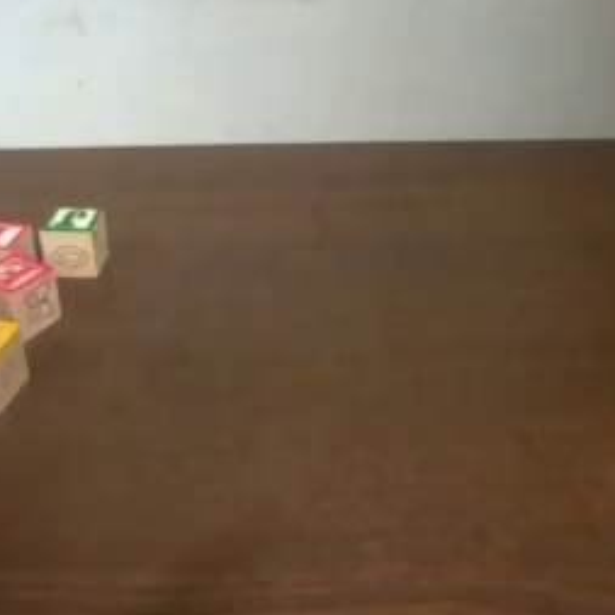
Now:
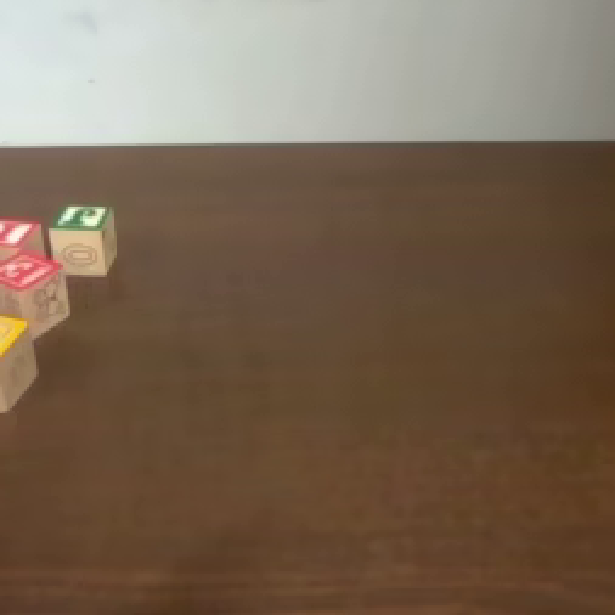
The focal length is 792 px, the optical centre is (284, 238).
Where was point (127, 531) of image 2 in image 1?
[119, 533]
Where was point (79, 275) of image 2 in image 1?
[69, 277]
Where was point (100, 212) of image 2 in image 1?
[91, 214]
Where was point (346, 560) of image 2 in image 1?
[338, 560]
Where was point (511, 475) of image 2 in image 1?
[503, 473]
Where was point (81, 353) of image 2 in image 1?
[73, 356]
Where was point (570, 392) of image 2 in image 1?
[561, 390]
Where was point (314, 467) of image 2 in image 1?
[306, 468]
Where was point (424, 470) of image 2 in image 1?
[416, 469]
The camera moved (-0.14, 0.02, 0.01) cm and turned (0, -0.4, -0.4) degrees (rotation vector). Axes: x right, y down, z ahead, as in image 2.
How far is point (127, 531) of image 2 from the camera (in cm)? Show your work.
Match in image 1: (119, 533)
Lens distortion: small
With the camera's turn undone = (119, 533) rotated by (0, 0.4, 0.4) degrees = (123, 531)
Shift in x = 123 - 127 = -4 px, too small to triangulate
Depth by eye ≈ 30.3 cm
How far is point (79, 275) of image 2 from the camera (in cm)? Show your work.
Match in image 1: (69, 277)
Lens distortion: small
With the camera's turn undone = (69, 277) rotated by (0, 0.4, 0.4) degrees = (75, 275)
Shift in x = 75 - 79 = -4 px, too small to triangulate
Depth by eye ≈ 45.8 cm
